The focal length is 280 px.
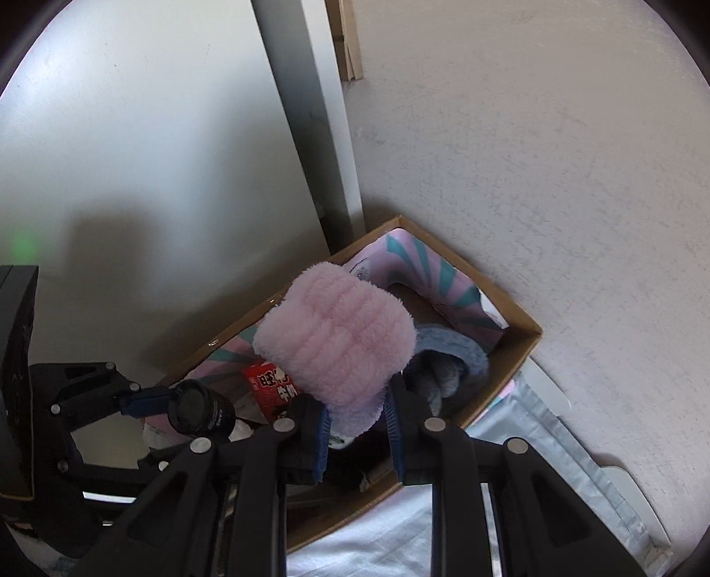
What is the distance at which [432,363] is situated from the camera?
16.6 centimetres

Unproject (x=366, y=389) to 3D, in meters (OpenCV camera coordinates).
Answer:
(0.004, 0.037, 0.097)

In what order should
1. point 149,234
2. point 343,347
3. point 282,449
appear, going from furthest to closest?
point 149,234, point 343,347, point 282,449

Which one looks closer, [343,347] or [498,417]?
[343,347]

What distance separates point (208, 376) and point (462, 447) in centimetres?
22.3

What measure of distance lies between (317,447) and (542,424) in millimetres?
271

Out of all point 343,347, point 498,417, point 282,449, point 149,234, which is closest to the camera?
point 282,449

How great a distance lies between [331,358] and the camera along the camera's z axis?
0.096 meters

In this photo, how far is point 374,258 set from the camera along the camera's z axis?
0.831 ft

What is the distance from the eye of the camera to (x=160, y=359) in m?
0.214

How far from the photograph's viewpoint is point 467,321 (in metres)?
0.221

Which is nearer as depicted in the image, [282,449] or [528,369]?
[282,449]

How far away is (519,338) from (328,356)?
16.8cm

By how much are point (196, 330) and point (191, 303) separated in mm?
34

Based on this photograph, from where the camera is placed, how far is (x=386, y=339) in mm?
103

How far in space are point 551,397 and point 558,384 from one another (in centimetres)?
2.5

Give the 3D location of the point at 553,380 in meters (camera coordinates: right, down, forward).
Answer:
(0.181, 0.082, 0.193)

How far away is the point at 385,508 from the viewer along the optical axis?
207mm

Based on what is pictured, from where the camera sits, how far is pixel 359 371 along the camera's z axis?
0.098 meters

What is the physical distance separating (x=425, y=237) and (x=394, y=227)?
0.031m

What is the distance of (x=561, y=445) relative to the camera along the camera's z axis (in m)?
0.193

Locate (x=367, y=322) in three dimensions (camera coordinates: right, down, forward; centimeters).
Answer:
(0.5, 1.3, 10.4)
